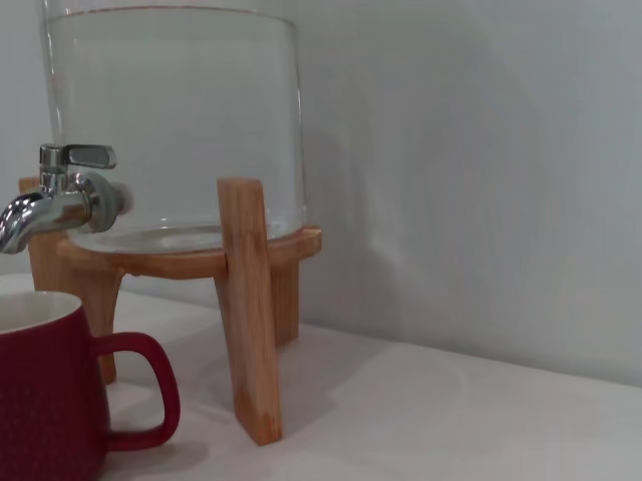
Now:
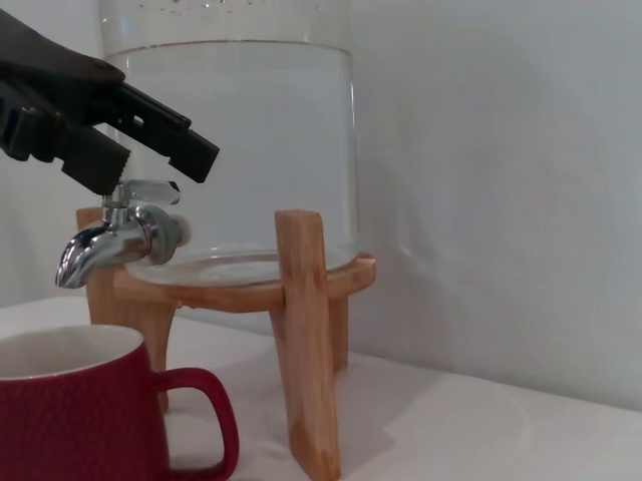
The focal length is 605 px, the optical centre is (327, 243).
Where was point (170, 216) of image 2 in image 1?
[110, 184]
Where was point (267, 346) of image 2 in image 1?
[216, 319]
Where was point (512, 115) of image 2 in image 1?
[454, 90]
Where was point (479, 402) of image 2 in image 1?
[421, 368]
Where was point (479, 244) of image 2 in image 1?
[424, 216]
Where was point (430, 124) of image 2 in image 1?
[377, 99]
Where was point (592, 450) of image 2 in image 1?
[523, 410]
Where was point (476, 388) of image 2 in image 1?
[420, 355]
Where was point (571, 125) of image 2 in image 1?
[509, 100]
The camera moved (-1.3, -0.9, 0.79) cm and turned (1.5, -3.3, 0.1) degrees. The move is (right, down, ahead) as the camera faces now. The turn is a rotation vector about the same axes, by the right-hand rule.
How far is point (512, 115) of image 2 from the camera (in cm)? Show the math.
Match in image 1: (454, 90)
Lens distortion: small
Corrected for the turn = (454, 90) rotated by (-1.5, 3.3, -0.1) degrees = (490, 105)
Parallax in x = 490 - 512 = -22 px
Pixels from centre = 490 - 327 = 163 px
Depth = (focal length × move right - pixels from centre × move ahead) / parallax = (605 × (-1.3) - 163 × 0.79) / (-22) = (-786.5 - 128.77) / (-22) = -915.27 / (-22) = 41.6 cm
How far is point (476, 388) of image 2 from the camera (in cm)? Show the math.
Match in image 1: (420, 355)
Lens distortion: small
Corrected for the turn = (420, 355) rotated by (-1.5, 3.3, -0.1) degrees = (457, 373)
Parallax in x = 457 - 476 = -19 px
Pixels from centre = 457 - 327 = 130 px
Depth = (focal length × move right - pixels from centre × move ahead) / parallax = (605 × (-1.3) - 130 × 0.79) / (-19) = (-786.5 - 102.7) / (-19) = -889.2 / (-19) = 46.8 cm
